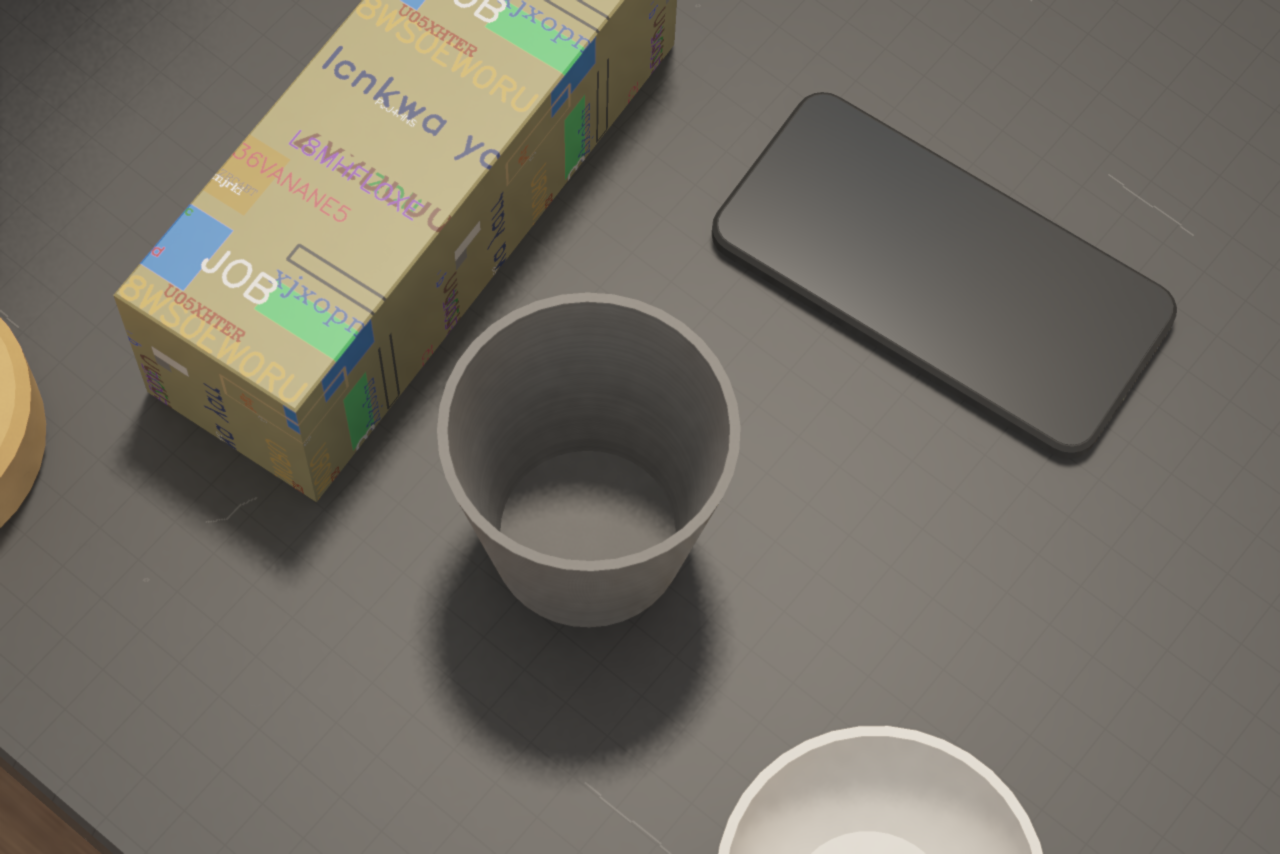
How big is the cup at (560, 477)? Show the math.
Actual span: about 9.4 cm
Endpoints: (501, 576), (662, 310)
Apparent span = sqrt((662 - 501)^2 + (576 - 310)^2) = 311 px
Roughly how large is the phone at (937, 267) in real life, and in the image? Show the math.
Actual span: about 14.6 cm
Endpoints: (758, 158), (1132, 385)
Apparent span = sqrt((1132 - 758)^2 + (385 - 158)^2) = 437 px
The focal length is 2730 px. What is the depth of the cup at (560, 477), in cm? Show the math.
Depth = focal length * actual span / apparent span = 2730 * 9.4 / 311 = 82.5 cm
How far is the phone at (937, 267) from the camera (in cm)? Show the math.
Depth = focal length * actual span / apparent span = 2730 * 14.6 / 437 = 91.2 cm
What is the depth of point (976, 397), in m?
0.88
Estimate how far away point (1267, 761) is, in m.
0.84
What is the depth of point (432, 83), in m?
0.85
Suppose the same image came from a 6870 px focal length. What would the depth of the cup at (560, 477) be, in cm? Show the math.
Depth = focal length * actual span / apparent span = 6870 * 9.4 / 311 = 207.6 cm
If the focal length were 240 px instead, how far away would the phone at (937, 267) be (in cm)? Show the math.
Depth = focal length * actual span / apparent span = 240 * 14.6 / 437 = 8.0 cm
